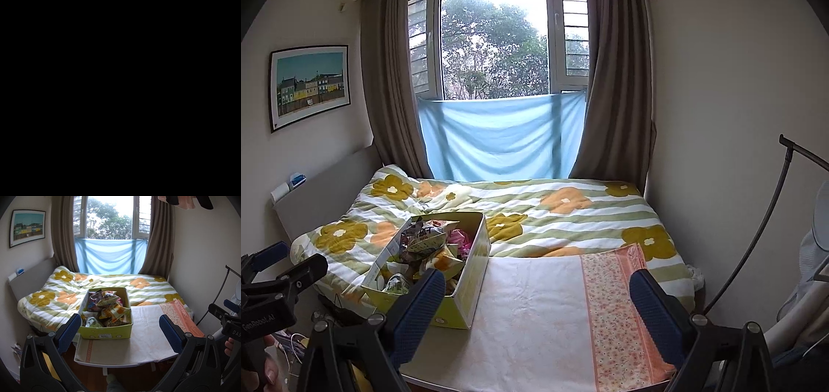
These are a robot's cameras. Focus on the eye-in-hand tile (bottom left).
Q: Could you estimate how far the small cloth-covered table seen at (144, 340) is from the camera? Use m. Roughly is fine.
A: Maybe 0.41 m.
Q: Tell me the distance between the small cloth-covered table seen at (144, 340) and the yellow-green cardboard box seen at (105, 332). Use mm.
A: About 204 mm, straight-line.
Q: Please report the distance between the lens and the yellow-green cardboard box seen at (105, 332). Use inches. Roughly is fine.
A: The yellow-green cardboard box seen at (105, 332) sits about 15 in away.
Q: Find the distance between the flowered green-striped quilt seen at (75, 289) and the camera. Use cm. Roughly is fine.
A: Its depth is about 117 cm.
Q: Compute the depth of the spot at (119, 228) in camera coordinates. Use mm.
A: Somewhere near 1402 mm.
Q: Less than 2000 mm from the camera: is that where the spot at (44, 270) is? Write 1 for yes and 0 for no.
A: 1
